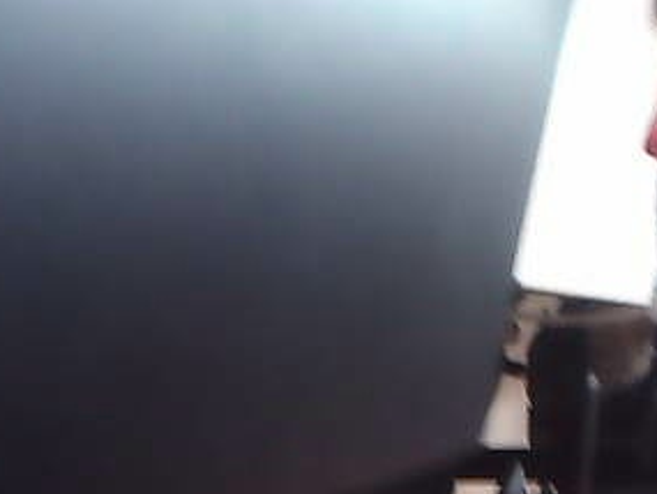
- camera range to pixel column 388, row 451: 0.19 m.
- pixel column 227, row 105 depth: 0.11 m.
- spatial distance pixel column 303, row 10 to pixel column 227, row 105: 0.02 m.
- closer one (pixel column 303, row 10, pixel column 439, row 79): Pixel column 303, row 10.
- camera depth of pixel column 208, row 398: 0.12 m.
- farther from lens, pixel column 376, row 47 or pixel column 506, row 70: Pixel column 506, row 70.
